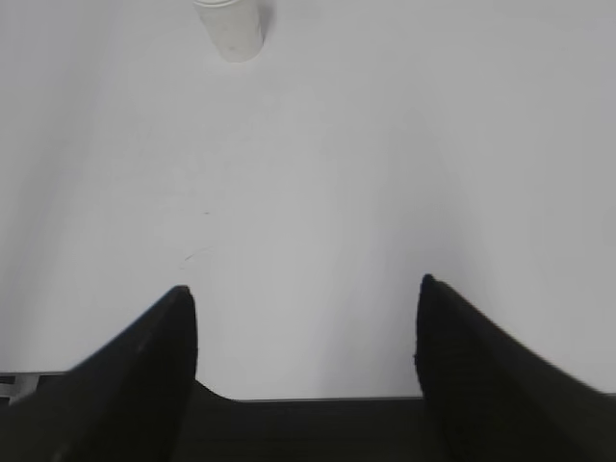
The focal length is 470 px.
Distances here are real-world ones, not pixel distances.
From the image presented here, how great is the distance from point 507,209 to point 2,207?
487 mm

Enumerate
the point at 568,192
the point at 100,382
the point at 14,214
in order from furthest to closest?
the point at 14,214, the point at 568,192, the point at 100,382

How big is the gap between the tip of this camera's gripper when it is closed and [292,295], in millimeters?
285

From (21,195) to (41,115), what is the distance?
102mm

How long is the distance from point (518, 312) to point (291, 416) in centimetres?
19.4

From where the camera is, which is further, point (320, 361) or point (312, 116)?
point (312, 116)

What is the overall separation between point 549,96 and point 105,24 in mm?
515

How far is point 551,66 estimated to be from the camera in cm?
48.0

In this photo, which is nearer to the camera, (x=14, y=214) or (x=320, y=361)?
(x=320, y=361)

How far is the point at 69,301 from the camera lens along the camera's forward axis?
424 millimetres

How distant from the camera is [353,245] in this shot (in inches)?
16.38

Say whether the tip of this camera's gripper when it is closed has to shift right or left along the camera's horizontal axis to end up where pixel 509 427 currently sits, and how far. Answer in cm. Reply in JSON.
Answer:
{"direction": "right", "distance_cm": 3.2}

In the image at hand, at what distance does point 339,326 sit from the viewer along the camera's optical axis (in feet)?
1.26

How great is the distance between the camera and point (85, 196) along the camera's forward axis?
0.47 m

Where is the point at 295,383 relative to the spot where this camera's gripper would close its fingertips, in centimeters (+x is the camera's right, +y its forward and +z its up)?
(-1.0, 24.7, -10.7)

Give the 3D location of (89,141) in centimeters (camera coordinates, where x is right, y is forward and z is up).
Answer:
(-23.5, 50.7, 7.7)

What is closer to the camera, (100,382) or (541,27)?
(100,382)

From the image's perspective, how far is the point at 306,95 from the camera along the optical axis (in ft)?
1.65

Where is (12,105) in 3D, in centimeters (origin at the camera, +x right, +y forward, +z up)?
(-34.0, 54.3, 12.4)

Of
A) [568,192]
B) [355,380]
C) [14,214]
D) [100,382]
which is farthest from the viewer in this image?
[14,214]

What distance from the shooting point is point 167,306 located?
0.337ft

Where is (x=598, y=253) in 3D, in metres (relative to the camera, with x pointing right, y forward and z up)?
(0.234, 0.387, -0.032)

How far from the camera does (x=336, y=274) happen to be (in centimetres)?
40.6

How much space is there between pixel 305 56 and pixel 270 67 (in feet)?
0.13

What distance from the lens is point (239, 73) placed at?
1.729 ft

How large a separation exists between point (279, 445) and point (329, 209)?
19.8 cm

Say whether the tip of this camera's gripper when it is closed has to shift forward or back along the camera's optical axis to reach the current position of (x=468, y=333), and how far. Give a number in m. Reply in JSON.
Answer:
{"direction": "back", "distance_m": 0.029}
